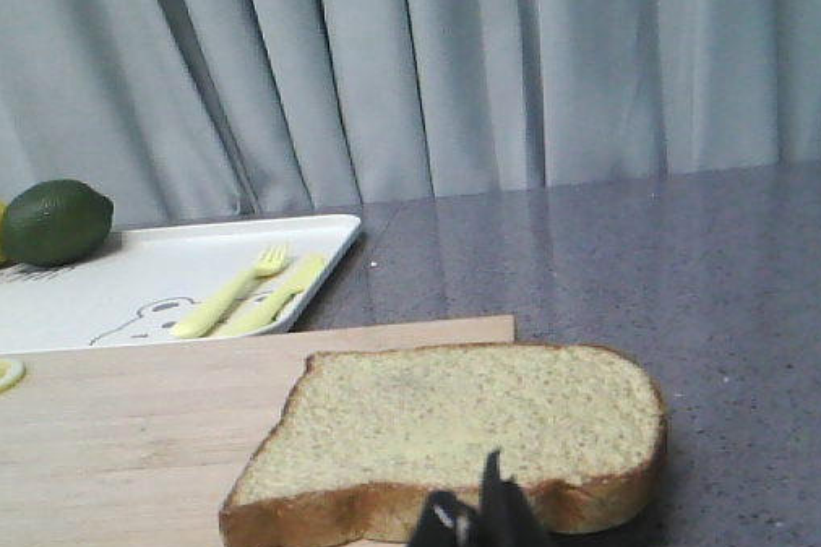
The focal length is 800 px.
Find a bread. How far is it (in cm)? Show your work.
Location: (466, 429)
Opposite edges: (250, 457), (666, 428)
Size in pixels = √((666 − 250)² + (457 − 428)²) = 417 px
True size ≈ 14.0 cm
Depth = focal length × true size ÷ size in pixels = 800 × 14.0 ÷ 417 = 26.9 cm
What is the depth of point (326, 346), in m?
0.404
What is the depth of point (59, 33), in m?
0.727
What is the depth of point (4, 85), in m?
0.752
